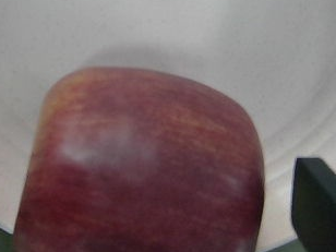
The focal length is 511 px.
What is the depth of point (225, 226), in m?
0.131
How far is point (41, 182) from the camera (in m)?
0.135
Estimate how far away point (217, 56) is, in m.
0.190
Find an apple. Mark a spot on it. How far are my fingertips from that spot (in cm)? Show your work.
Where the fingertips would meet: pixel (137, 175), depth ≈ 15.9 cm
Apple: pixel (141, 184), depth ≈ 13.0 cm
Ahead = object depth - fingertip depth = 13.0 - 15.9 = -2.9 cm
Right of the fingertips ≈ -0.1 cm
Down from the fingertips ≈ -0.5 cm
Straight-line distance = √(ahead² + right² + down²) = √((-2.9)² + (-0.1)² + (-0.5)²) = 2.9 cm
